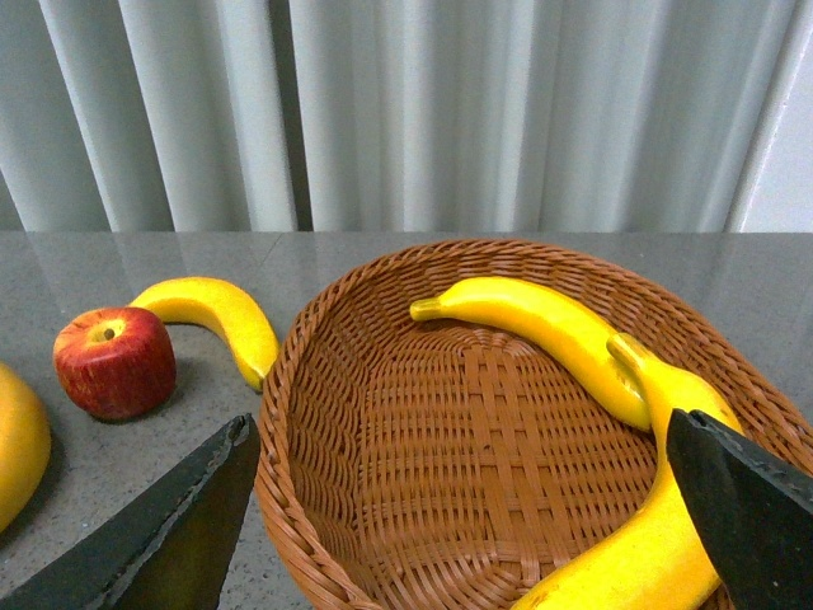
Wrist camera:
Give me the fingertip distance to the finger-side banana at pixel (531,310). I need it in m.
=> 0.280 meters
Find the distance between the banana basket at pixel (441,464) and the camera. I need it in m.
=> 0.286 meters
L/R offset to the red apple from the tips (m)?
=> Left 0.187 meters
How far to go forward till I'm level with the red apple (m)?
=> 0.175 meters
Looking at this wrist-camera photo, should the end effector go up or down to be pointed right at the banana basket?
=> Down
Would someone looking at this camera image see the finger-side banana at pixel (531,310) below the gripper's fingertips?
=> No
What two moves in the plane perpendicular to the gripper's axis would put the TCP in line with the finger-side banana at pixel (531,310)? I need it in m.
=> Right 0.081 meters and down 0.114 meters
